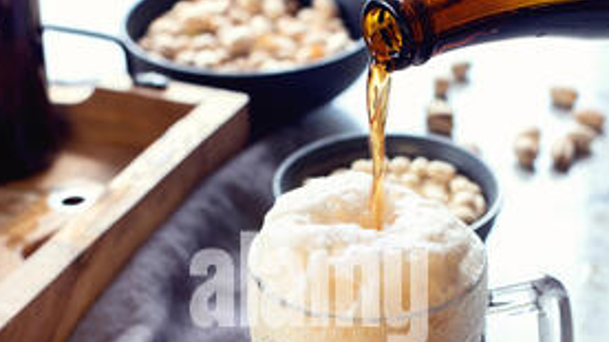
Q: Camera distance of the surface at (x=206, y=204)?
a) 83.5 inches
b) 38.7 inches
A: b
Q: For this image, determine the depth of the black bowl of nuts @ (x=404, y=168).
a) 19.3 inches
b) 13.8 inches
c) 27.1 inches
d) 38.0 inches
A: d
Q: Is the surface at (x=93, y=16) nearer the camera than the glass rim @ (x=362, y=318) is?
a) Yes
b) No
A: b
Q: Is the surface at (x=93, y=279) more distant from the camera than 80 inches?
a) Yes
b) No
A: b
